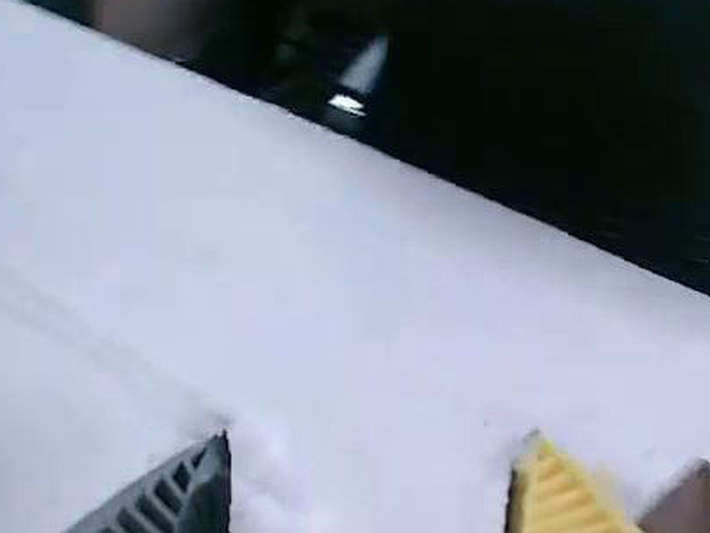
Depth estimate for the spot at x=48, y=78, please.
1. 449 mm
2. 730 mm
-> 1
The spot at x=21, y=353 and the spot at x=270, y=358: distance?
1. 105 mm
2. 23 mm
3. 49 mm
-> 1
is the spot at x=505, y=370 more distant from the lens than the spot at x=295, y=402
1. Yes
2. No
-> 1
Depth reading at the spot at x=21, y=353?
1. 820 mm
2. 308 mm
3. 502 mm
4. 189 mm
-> 2
